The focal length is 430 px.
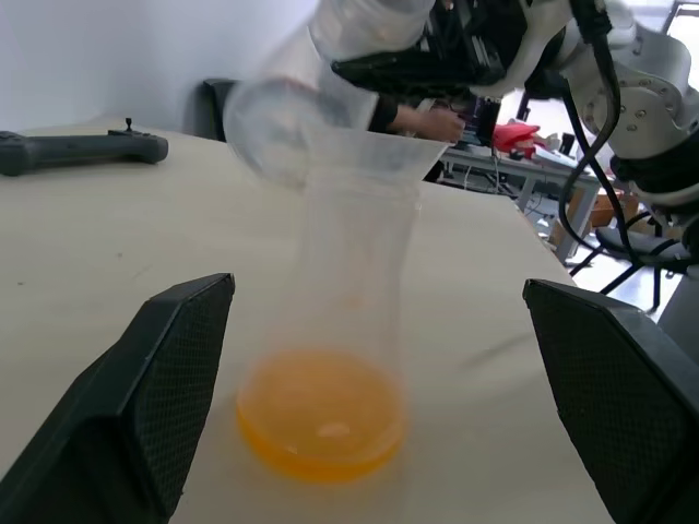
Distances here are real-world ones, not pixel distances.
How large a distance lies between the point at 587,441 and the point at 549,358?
19mm

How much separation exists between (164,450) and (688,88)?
1.131ft

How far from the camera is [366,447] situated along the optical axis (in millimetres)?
204

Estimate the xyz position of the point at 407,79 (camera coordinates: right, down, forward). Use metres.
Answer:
(0.031, -0.094, 0.218)

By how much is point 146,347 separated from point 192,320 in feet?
0.040

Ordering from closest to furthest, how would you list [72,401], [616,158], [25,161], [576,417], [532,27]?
[72,401] → [576,417] → [532,27] → [616,158] → [25,161]

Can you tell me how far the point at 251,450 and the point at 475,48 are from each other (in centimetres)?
22.4

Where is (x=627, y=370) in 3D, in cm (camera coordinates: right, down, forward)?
(4.3, 1.7, 6.5)

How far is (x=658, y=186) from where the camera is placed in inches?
11.90

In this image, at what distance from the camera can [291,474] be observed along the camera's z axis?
18.8 centimetres

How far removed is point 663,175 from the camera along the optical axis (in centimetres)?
29.5

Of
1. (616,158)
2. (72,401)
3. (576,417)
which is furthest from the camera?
(616,158)

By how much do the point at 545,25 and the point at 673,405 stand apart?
8.20 inches

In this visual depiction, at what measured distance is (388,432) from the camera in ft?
0.710

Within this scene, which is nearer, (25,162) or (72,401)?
(72,401)

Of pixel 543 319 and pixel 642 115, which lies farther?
pixel 642 115

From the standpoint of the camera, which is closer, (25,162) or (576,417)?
(576,417)

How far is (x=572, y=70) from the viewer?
26.5cm

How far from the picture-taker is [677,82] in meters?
0.261

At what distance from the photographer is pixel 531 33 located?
0.209m

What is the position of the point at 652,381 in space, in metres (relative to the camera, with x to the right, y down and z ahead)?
(0.044, 0.017, 0.061)

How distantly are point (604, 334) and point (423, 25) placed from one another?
19.0cm

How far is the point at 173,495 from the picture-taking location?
6.7 cm
